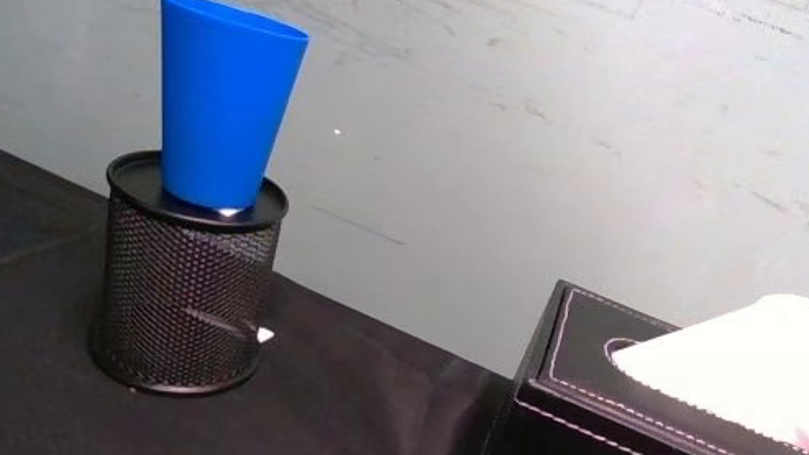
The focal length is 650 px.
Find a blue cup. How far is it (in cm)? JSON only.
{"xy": [228, 59], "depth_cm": 25.8}
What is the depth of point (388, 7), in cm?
62.9
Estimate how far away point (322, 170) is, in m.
0.718
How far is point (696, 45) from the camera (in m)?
0.553
